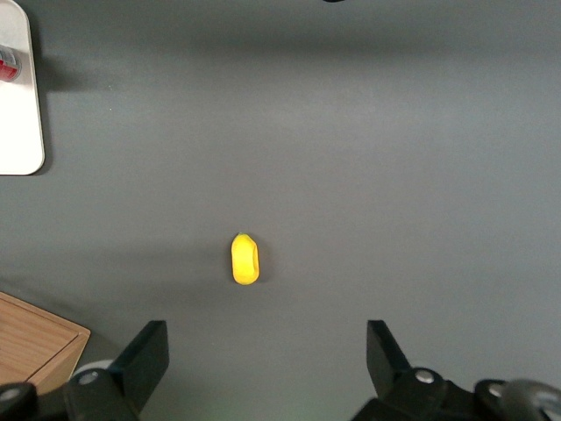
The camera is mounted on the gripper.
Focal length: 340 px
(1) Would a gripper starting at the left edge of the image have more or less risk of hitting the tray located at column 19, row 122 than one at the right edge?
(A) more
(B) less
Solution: A
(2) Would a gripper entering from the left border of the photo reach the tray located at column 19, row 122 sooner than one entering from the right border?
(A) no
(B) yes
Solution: B
